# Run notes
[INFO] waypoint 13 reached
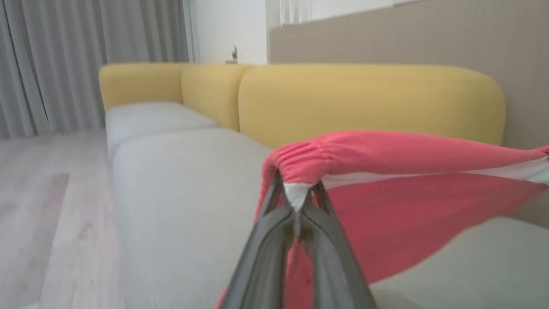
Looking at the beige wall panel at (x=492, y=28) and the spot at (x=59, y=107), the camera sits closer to the beige wall panel at (x=492, y=28).
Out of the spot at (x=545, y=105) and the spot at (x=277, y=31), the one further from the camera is the spot at (x=277, y=31).
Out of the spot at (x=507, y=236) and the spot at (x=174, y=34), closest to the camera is the spot at (x=507, y=236).
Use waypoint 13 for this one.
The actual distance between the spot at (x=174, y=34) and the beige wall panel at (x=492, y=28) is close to 3.21 m.
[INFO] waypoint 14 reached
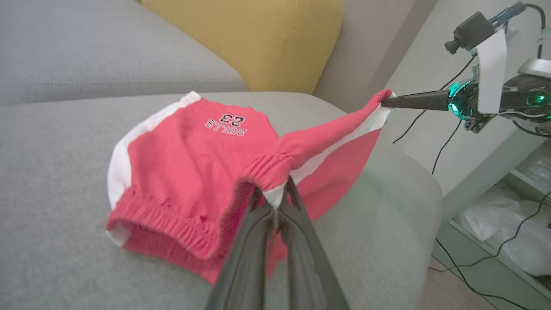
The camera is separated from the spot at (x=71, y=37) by 0.42 m.
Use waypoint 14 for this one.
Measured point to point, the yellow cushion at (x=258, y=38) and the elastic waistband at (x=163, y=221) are 0.68 m apart.
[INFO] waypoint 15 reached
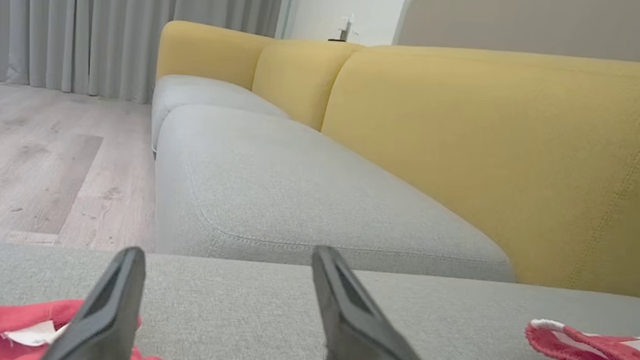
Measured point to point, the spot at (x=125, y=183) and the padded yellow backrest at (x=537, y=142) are 1.33 m apart.
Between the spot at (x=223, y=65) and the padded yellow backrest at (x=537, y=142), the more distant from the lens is the spot at (x=223, y=65).
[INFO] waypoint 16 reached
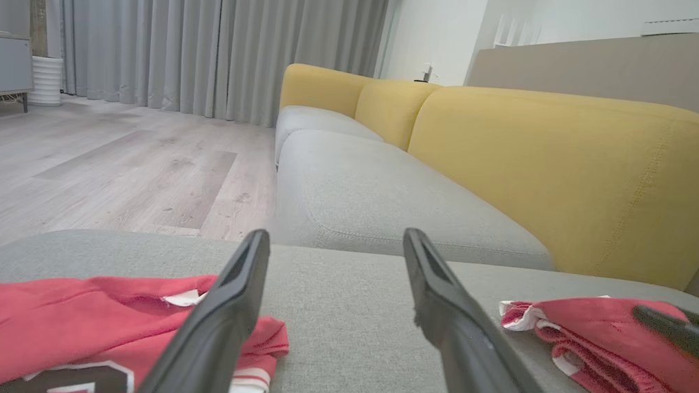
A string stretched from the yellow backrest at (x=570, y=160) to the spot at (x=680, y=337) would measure 0.66 m.
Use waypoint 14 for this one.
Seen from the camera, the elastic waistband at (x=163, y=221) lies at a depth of 0.16 m.
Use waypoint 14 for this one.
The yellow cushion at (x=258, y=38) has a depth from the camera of 0.67 m.
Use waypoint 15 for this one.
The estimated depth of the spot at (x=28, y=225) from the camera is 1.05 m.
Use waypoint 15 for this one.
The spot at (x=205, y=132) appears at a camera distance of 1.06 m.
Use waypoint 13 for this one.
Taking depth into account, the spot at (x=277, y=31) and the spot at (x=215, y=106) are 0.60 m apart.
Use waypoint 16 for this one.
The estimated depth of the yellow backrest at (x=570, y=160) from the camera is 0.80 m.
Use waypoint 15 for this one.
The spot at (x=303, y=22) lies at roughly 3.00 m from the camera.
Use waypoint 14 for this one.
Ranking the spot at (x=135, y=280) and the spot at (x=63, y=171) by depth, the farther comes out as the spot at (x=63, y=171).
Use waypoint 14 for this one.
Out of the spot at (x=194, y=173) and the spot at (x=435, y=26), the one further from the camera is the spot at (x=435, y=26).
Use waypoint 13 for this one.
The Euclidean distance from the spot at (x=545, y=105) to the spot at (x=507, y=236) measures 0.38 m.
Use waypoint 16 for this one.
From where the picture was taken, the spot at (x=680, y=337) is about 0.23 m away.
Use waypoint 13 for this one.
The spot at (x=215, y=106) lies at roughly 1.73 m from the camera.
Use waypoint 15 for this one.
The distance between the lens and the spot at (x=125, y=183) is 1.54 m.
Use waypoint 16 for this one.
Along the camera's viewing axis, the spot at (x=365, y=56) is 3.59 m out.
